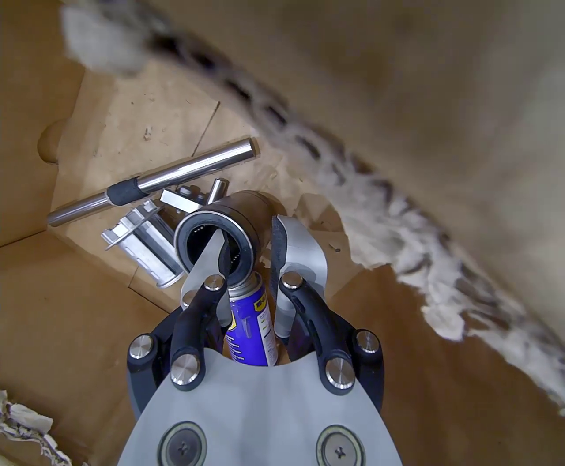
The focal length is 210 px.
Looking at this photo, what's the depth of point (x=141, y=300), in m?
0.242 meters, roughly.
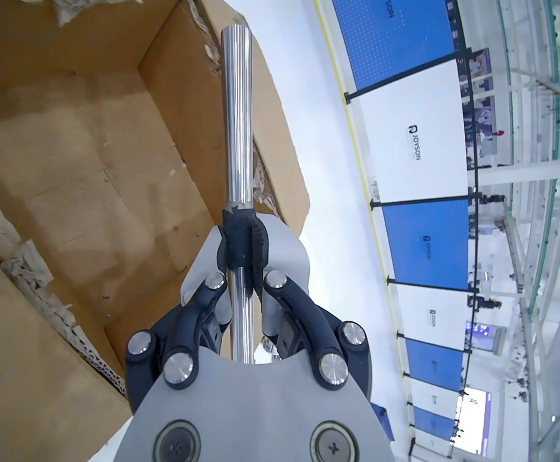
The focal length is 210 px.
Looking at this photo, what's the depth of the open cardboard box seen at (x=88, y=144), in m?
0.255 meters, roughly.
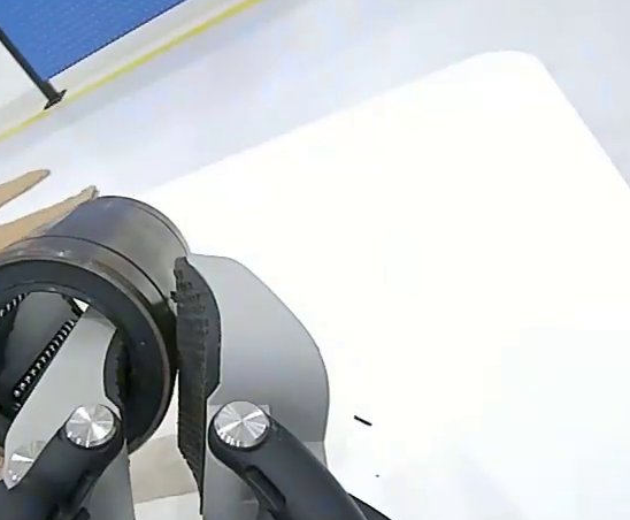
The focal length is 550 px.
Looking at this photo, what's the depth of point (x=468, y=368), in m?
0.344 meters, roughly.
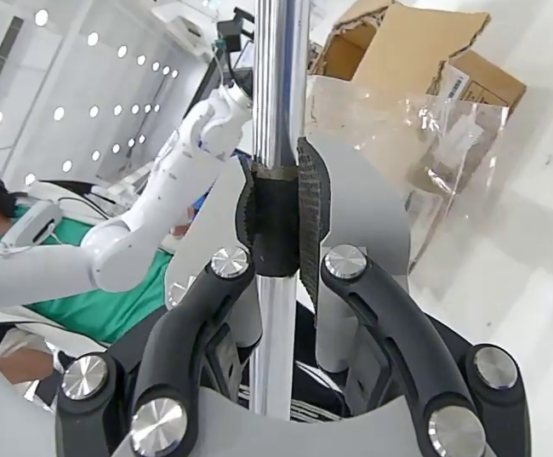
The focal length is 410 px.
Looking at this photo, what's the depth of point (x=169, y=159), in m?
0.741 meters, roughly.
